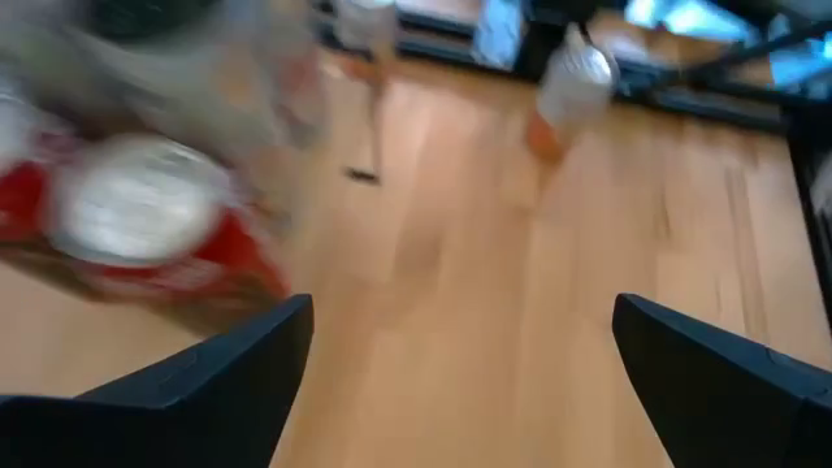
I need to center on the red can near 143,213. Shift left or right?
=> left
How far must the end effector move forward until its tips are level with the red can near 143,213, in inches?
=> around 1.8 inches
